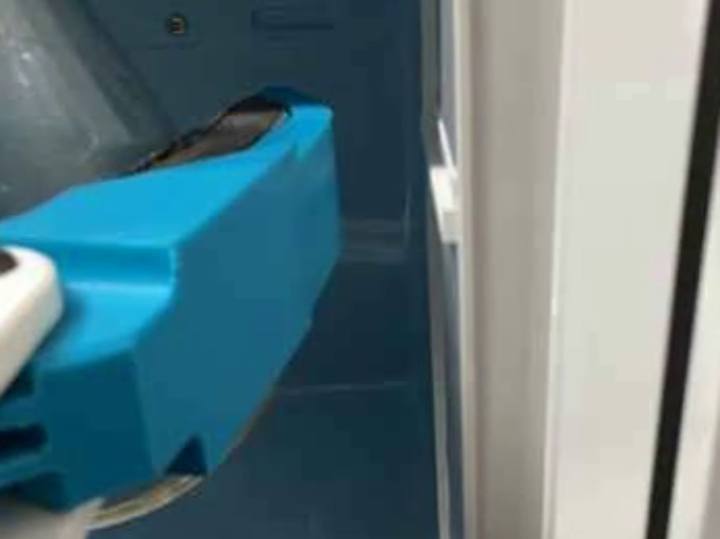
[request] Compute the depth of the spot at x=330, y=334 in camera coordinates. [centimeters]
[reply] Roughly 38.3 cm.
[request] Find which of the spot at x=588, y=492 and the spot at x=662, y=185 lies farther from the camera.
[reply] The spot at x=588, y=492 is further away.
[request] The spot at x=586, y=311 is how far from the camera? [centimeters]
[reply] It's 13.6 cm away.
